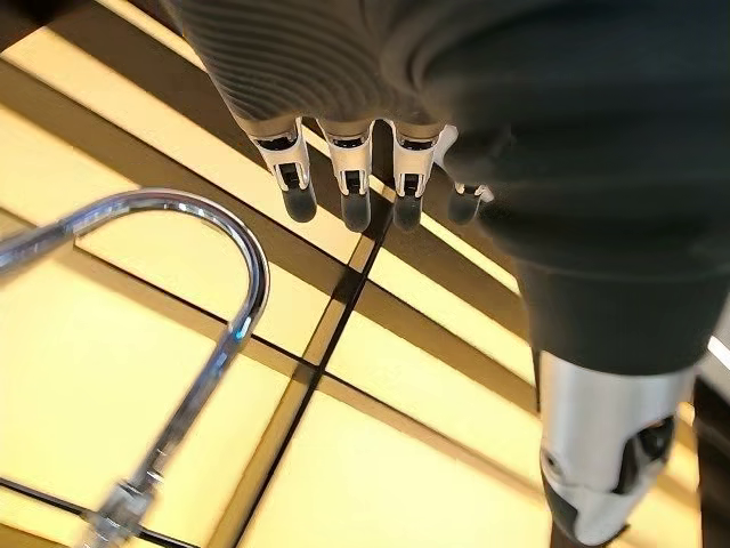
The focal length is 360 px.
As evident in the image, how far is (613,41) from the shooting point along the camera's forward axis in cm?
4.6

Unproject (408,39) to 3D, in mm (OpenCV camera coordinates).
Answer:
(6, -43, 60)

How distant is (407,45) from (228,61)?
0.04 meters

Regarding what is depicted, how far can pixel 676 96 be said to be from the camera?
0.05 m

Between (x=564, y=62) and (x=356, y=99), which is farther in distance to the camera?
(x=356, y=99)

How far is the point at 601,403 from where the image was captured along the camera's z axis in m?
0.09

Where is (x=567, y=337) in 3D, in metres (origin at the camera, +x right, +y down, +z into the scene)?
(0.044, 0.010, 0.081)

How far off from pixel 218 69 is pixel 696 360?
0.404 ft

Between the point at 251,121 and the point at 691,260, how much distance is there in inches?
4.16

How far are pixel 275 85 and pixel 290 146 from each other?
47mm

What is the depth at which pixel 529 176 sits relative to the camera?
0.207 ft

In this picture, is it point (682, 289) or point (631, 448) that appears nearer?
point (682, 289)

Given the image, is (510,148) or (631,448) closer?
(510,148)

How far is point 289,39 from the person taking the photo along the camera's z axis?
0.07 m

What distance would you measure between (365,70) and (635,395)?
9.3 centimetres

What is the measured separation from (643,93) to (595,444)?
3.29 inches

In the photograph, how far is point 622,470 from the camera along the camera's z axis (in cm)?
9.5

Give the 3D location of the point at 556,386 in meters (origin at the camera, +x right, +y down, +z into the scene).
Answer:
(0.047, 0.024, 0.092)

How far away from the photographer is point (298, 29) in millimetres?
66

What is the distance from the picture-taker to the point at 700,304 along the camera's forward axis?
2.58 inches

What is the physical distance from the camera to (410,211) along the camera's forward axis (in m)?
0.19
